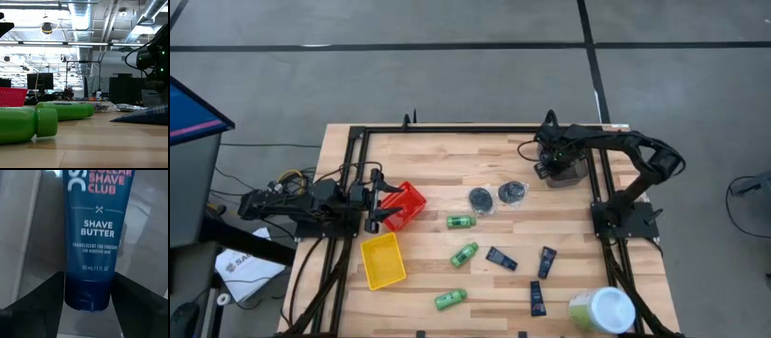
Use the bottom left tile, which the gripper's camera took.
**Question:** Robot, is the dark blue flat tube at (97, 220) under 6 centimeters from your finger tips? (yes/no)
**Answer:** Yes

